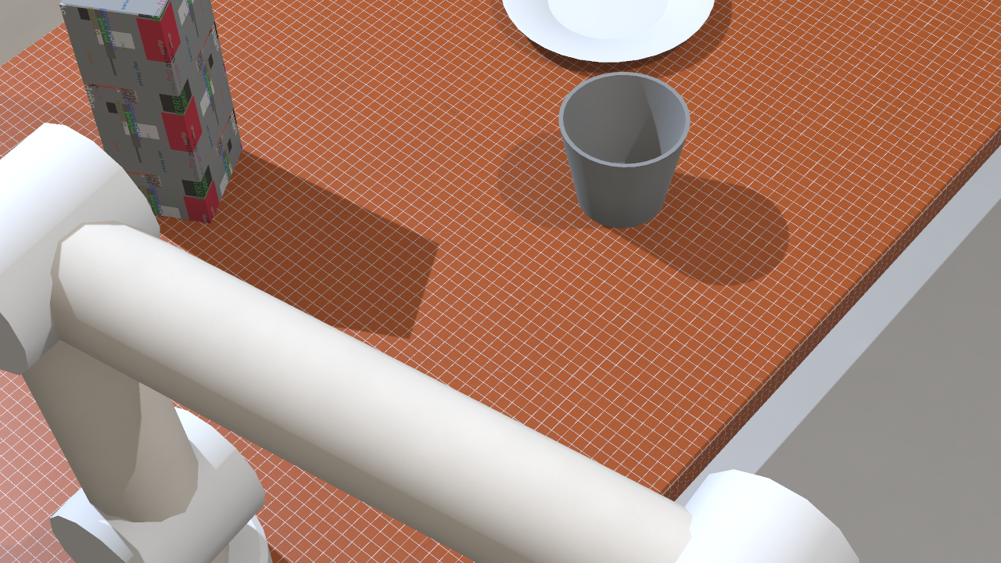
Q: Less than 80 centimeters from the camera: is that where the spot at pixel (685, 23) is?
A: nope
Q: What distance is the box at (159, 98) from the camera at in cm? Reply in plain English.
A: The box at (159, 98) is at a depth of 110.4 centimeters.
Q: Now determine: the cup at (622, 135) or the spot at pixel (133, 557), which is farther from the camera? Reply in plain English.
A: In terms of distance to the camera, between the cup at (622, 135) and the spot at pixel (133, 557) the larger belongs to the cup at (622, 135).
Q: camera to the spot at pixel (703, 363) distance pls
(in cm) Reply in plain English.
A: From the viewpoint of this photo, the spot at pixel (703, 363) is 111.3 centimeters away.
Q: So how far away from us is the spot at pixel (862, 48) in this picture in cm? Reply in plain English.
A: From the viewpoint of this photo, the spot at pixel (862, 48) is 129.1 centimeters away.
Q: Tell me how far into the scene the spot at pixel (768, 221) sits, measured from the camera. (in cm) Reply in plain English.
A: From where the picture was taken, the spot at pixel (768, 221) is about 118.6 centimeters away.
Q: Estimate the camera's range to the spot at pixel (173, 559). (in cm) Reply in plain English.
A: In camera coordinates, the spot at pixel (173, 559) has a depth of 91.0 centimeters.
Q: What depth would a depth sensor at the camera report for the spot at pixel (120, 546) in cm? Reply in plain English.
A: Relative to the camera, the spot at pixel (120, 546) sits at a depth of 89.6 centimeters.
